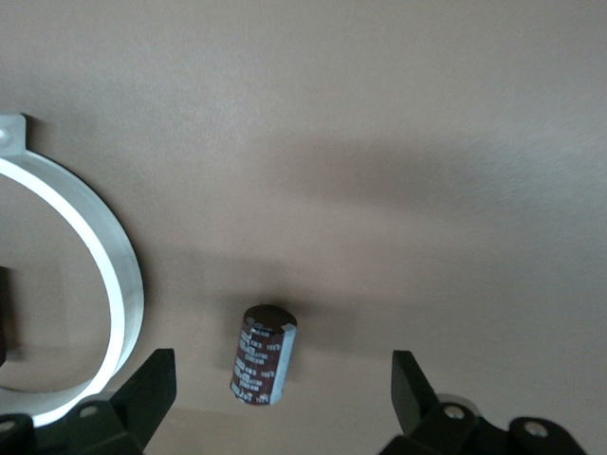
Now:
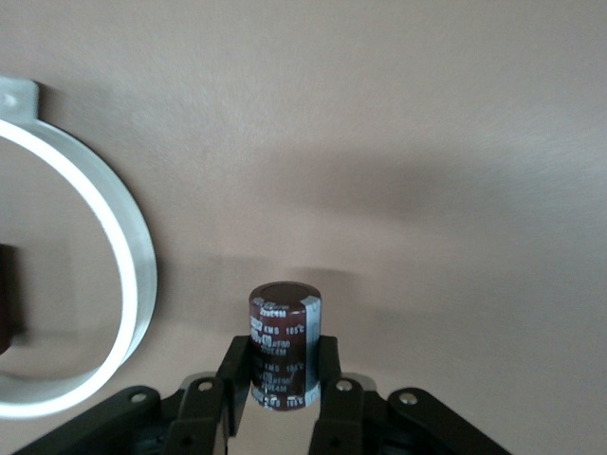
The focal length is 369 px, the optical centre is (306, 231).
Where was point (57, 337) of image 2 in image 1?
[50, 352]
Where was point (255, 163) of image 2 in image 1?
[234, 189]
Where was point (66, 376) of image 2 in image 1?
[60, 388]
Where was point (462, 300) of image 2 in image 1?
[431, 313]
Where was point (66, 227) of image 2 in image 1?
[57, 249]
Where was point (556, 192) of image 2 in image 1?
[516, 214]
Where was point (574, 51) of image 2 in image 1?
[529, 84]
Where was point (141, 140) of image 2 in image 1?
[126, 168]
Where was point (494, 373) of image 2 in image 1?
[463, 381]
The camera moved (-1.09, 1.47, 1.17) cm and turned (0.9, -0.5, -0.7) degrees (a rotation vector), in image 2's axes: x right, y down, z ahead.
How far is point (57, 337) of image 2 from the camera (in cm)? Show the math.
Same point in image 1: (50, 352)
Lens distortion: small
Corrected for the turn = (50, 352) rotated by (-0.9, 0.5, 0.7) degrees = (52, 355)
Parallax in y = 355 − 337 = 18 px
Pixels from centre = 355 − 231 = 124 px
Depth = (focal length × move down − pixels from centre × move ahead) / parallax = (369 × 1.47 − 124 × 1.17) / 18 = (542.43 − 145.08) / 18 = 397.35 / 18 = 22.1 cm
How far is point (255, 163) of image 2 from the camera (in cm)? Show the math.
Same point in image 1: (234, 189)
Lens distortion: small
Corrected for the turn = (234, 189) rotated by (-0.9, 0.5, 0.7) degrees = (238, 194)
Parallax in y = 194 − 163 = 31 px
Pixels from centre = 194 − 231 = -37 px
Depth = (focal length × move down − pixels from centre × move ahead) / parallax = (369 × 1.47 − (-37) × 1.17) / 31 = (542.43 − (-43.29)) / 31 = 585.72 / 31 = 18.9 cm
